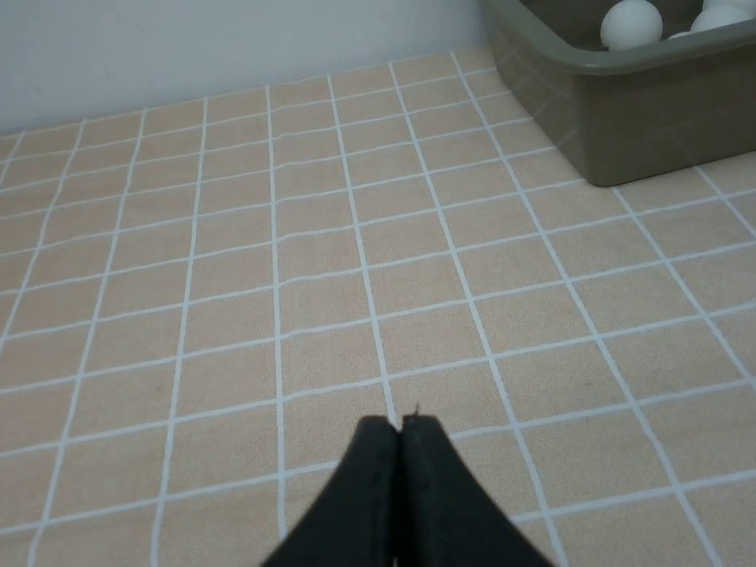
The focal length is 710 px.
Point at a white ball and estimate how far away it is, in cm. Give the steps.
Position in the image: (631, 24)
Edges: (602, 25), (662, 25)
Size in pixels = 662 - 602 = 60 px
True size ≈ 3.8 cm
Distance = focal length * true size / size in pixels = 710 * 3.8 / 60 = 45.0 cm
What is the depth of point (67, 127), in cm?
54.8
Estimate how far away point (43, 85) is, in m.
0.55
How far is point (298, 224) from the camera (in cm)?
41.3
